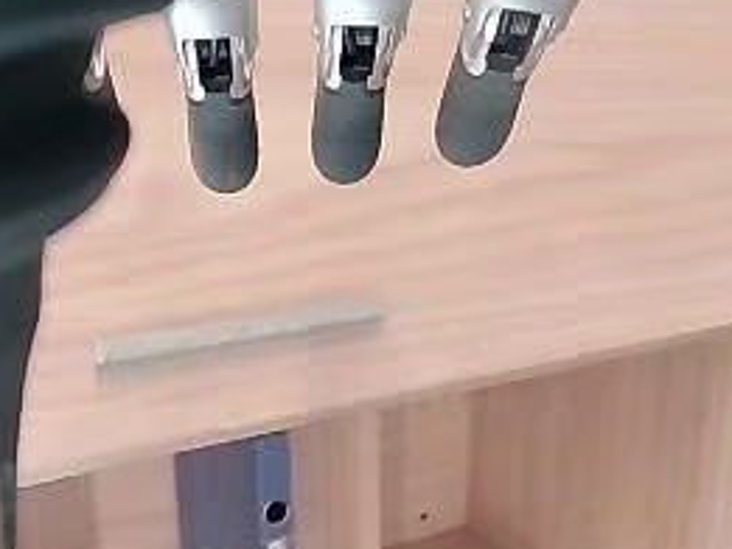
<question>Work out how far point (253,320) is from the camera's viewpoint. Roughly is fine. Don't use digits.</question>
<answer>Forty-five centimetres.</answer>
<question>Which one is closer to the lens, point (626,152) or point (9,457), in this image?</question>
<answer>Point (9,457).</answer>
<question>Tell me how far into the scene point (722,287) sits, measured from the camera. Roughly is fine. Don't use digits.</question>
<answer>Fifty-nine centimetres.</answer>
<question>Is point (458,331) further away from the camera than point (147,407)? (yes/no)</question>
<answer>Yes.</answer>
